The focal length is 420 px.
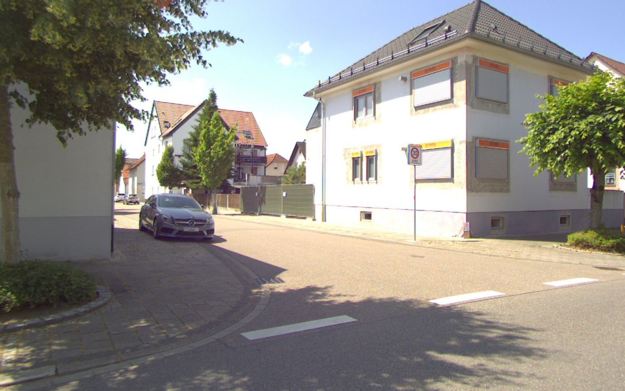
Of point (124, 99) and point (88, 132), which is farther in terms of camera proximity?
point (88, 132)

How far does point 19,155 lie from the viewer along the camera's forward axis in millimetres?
7624

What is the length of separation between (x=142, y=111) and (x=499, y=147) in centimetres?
1398

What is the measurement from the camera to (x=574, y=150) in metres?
12.6

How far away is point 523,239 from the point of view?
14667mm

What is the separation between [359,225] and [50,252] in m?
12.3

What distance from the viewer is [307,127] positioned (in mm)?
23712

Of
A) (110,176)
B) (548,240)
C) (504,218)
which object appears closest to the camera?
(110,176)

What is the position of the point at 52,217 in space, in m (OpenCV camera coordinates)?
(-5.19, 0.42, 7.97)

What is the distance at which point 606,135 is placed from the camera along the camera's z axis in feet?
37.1

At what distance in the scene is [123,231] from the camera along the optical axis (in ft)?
43.4

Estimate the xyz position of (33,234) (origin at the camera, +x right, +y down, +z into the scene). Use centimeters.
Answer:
(-545, 73, 779)

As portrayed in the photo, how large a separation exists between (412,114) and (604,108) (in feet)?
21.5

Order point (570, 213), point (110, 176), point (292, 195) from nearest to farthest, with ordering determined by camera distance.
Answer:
point (110, 176) → point (570, 213) → point (292, 195)

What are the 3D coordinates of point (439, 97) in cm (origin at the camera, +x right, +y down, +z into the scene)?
(478, -360, 1602)

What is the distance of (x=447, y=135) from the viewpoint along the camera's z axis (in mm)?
15858

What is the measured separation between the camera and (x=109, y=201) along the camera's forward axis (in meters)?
8.84

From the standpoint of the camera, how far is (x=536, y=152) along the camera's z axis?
1365 centimetres

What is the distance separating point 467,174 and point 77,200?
1266 cm

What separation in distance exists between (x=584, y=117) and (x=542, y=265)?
5013mm

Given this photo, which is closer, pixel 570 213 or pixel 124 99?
pixel 124 99

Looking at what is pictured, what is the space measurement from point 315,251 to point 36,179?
20.9ft

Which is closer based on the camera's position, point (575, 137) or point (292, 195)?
point (575, 137)
